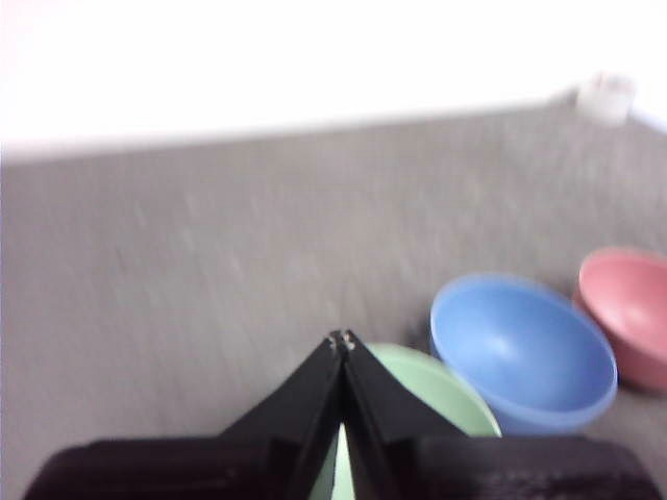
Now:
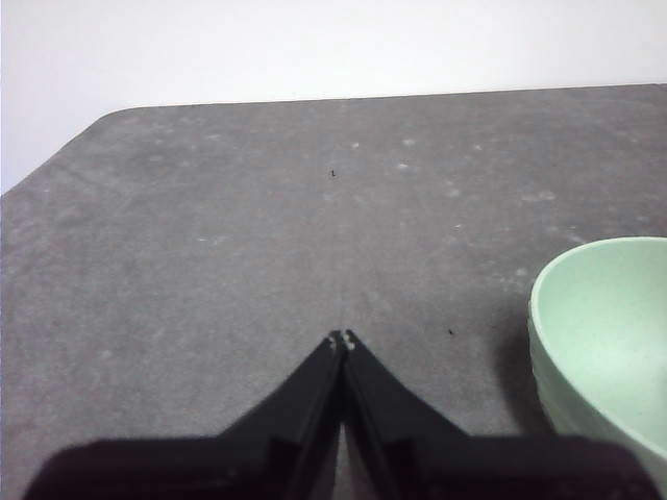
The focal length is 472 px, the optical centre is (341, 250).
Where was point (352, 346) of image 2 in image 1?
on the gripper
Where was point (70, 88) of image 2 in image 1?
out of view
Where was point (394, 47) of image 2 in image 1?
[170, 106]
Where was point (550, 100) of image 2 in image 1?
[317, 151]
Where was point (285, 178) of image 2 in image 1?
[73, 277]
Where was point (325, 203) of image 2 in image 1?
[120, 305]
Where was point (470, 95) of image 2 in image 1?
[249, 146]
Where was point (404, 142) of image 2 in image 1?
[192, 214]
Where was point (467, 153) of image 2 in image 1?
[249, 224]
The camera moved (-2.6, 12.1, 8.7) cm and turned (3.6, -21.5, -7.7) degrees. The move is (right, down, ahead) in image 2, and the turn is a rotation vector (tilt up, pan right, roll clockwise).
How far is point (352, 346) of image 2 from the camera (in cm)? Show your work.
Same point in image 1: it moves with the camera, so can't triangulate
Depth: about 11.9 cm
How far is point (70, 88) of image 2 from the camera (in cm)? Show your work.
Same point in image 1: out of view, so can't triangulate
Depth: about 74.7 cm
